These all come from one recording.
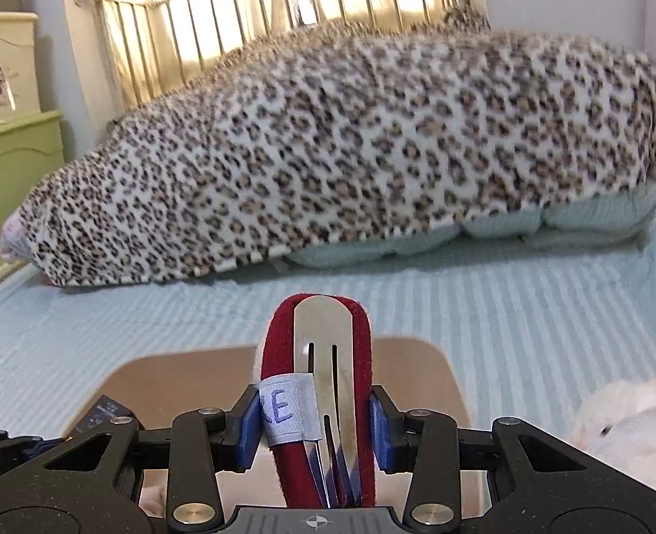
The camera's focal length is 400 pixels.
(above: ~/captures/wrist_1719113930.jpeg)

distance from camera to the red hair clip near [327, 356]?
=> 12.4 cm
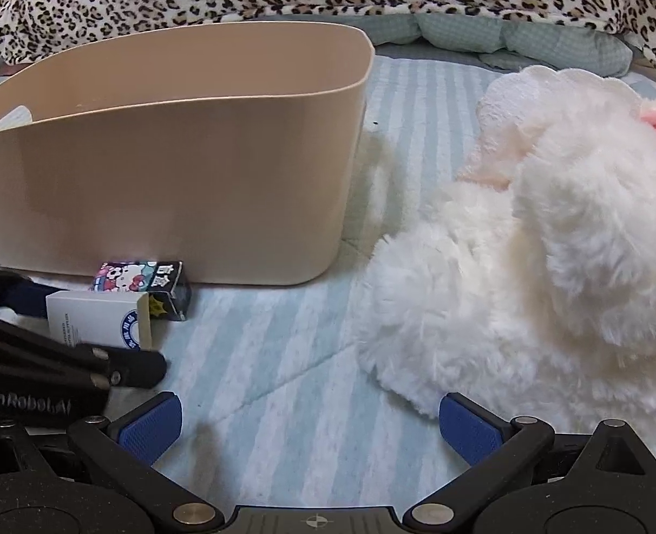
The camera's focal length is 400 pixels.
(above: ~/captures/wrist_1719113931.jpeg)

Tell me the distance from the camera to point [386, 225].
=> 26.4 cm
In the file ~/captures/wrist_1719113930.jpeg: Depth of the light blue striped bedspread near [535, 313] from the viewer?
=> 46.6 cm
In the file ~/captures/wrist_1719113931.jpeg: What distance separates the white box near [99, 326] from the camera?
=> 17.4 cm
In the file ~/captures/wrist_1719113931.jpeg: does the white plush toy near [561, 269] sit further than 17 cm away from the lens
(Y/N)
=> N
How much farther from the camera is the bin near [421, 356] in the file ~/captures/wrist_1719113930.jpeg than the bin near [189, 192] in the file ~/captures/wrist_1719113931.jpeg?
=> 12.8 cm
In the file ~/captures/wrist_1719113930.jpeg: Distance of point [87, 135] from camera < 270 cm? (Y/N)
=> Y
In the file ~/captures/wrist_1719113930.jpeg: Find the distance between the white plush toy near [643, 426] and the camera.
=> 16.2 cm
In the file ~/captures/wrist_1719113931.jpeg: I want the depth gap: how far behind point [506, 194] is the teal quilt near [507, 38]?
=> 35.6 cm
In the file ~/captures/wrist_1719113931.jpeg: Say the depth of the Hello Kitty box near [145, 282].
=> 19.4 cm
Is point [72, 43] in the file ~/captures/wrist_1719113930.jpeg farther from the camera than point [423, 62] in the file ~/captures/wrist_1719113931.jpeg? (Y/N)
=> Y
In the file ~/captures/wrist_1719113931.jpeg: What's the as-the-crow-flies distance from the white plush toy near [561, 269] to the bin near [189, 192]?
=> 15.1 cm
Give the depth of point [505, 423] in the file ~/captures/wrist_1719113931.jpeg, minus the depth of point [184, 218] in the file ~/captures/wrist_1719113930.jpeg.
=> -55.9 cm
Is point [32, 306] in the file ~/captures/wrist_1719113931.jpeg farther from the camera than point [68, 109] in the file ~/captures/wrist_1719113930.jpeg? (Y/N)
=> N
